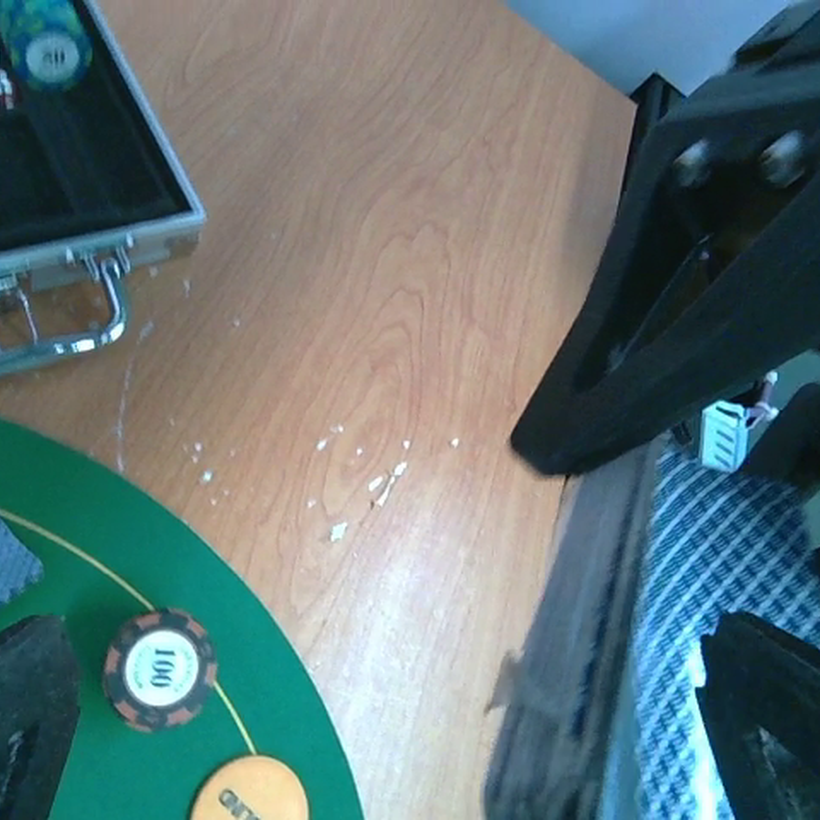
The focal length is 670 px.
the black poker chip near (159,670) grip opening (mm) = 40
